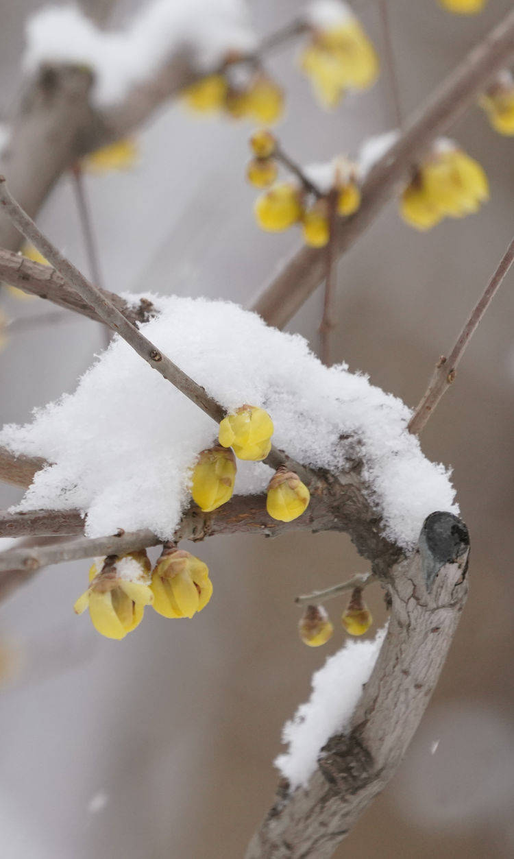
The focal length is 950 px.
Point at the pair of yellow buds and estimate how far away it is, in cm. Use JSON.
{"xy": [144, 588], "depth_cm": 20.0}
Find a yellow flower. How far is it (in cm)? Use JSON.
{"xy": [118, 594], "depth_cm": 20.0}
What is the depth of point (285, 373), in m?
0.237
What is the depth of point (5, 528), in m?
0.207
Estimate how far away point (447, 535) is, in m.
0.215
